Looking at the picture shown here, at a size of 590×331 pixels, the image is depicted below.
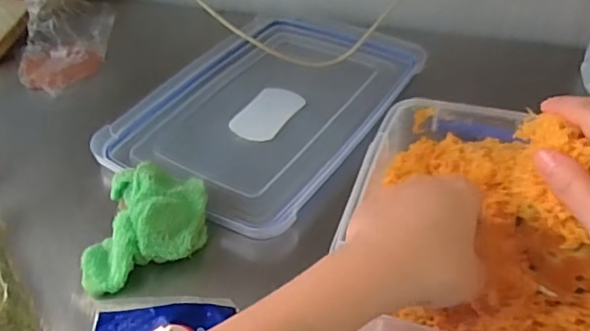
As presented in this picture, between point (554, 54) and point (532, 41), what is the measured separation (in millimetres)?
35

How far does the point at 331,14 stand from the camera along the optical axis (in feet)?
2.855

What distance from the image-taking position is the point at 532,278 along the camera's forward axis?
1.188 ft

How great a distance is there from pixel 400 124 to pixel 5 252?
36.8 centimetres

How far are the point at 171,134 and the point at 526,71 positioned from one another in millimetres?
524

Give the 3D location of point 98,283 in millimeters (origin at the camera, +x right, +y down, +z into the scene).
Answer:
(-168, 101, 483)

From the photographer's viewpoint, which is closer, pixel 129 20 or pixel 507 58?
pixel 507 58

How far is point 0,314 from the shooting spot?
446 mm

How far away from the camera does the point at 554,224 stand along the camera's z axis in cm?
32.5

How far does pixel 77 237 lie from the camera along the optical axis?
546mm

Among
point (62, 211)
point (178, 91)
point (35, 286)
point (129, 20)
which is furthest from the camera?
point (129, 20)

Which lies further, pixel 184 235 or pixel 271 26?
pixel 271 26

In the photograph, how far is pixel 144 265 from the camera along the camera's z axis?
1.650 feet

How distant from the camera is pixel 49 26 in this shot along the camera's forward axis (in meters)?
0.743

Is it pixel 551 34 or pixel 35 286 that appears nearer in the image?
pixel 35 286

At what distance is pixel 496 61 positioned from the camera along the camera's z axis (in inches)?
32.99

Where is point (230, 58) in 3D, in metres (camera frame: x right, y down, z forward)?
(-0.084, -0.139, 0.735)

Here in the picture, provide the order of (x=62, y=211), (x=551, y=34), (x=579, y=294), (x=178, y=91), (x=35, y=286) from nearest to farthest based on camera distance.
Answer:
(x=579, y=294)
(x=35, y=286)
(x=62, y=211)
(x=178, y=91)
(x=551, y=34)

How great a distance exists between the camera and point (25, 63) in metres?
0.759

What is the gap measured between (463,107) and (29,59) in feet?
1.904

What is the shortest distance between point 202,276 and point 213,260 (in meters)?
0.018

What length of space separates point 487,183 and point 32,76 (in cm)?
58.4

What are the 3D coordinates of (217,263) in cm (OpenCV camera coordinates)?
(-7.3, 9.2, 52.9)
